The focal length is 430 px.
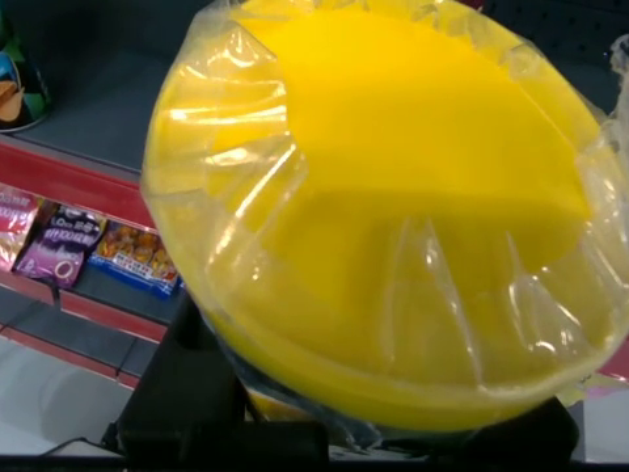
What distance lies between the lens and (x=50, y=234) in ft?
2.46

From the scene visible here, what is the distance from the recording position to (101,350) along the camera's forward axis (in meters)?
1.04

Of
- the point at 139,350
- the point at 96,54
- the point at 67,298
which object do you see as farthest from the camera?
the point at 139,350

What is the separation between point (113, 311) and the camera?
2.299ft

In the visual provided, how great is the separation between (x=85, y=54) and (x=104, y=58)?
0.81 inches

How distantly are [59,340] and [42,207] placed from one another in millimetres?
451

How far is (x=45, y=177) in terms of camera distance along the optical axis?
34.8 centimetres

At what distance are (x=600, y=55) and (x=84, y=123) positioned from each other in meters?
0.51

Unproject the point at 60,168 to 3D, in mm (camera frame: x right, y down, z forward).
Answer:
(-208, -55, 339)

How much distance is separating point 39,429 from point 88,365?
0.639 ft

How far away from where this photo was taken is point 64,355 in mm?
1055

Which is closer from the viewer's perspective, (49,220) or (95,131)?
(95,131)

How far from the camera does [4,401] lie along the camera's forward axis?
104.7cm

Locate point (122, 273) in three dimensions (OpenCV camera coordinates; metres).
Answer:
(-0.325, 0.064, 0.708)

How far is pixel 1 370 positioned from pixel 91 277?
631 mm

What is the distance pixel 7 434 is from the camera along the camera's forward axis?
1018 mm

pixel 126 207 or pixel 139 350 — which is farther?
pixel 139 350

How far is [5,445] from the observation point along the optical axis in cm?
101.2

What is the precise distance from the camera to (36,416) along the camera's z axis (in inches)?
40.90

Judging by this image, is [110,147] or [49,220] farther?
[49,220]

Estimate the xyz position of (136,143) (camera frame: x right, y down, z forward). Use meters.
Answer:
(-0.148, -0.077, 0.350)

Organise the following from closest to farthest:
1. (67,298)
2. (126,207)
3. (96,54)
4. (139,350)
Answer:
(126,207) → (96,54) → (67,298) → (139,350)

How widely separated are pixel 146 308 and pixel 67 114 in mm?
411
